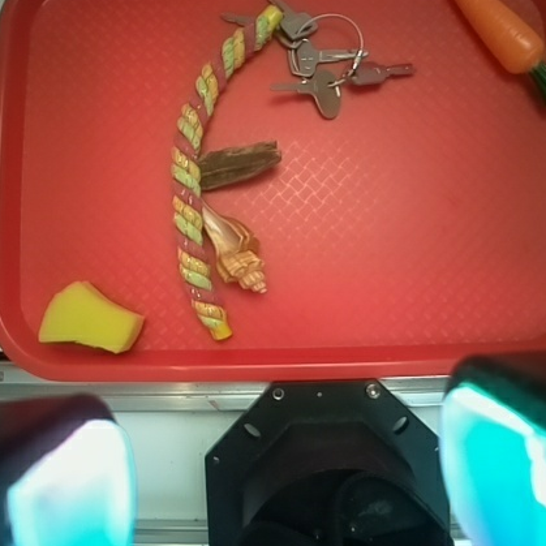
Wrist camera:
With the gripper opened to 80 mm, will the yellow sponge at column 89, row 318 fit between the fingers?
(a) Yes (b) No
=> (a)
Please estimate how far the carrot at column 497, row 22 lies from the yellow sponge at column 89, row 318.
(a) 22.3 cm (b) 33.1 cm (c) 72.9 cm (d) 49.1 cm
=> (b)
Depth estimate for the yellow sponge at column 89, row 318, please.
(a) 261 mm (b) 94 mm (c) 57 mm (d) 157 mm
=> (a)
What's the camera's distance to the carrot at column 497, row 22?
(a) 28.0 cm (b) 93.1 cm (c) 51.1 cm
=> (a)
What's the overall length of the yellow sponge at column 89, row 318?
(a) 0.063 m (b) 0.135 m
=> (a)
